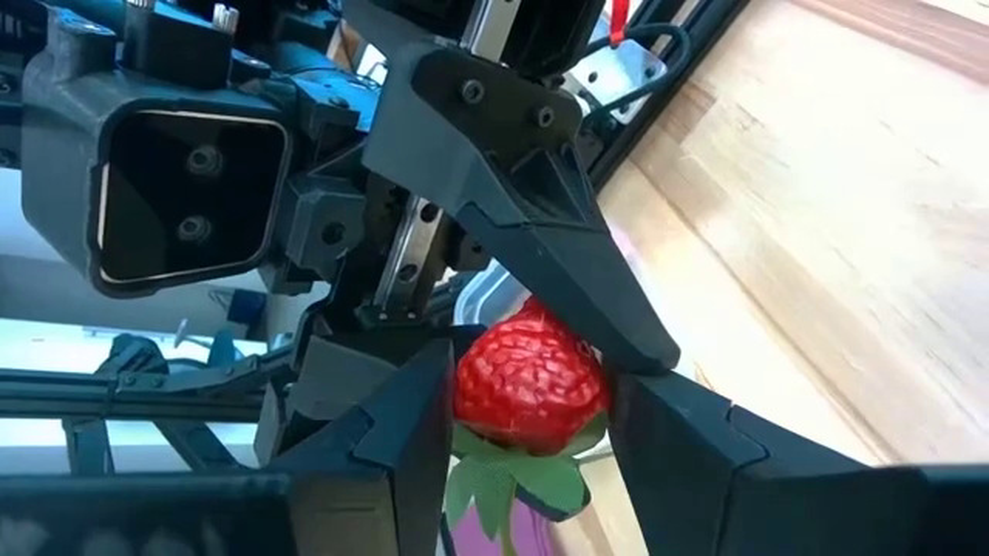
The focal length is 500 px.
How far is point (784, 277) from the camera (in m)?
0.287
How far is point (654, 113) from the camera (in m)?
0.378
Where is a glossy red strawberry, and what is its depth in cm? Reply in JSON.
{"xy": [530, 399], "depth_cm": 8.6}
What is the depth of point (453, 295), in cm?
45.1
